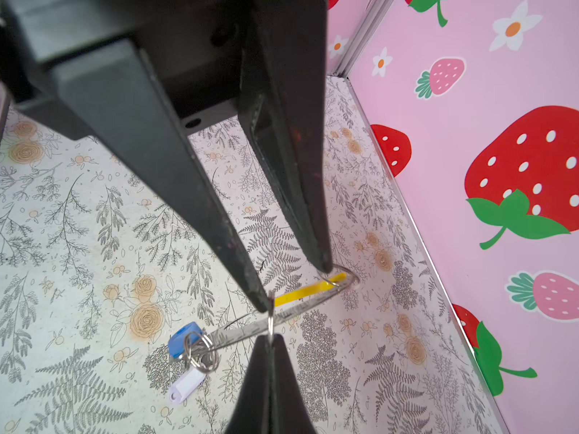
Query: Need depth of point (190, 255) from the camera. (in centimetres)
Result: 35.5 centimetres
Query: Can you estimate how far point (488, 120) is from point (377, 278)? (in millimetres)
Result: 328 millimetres
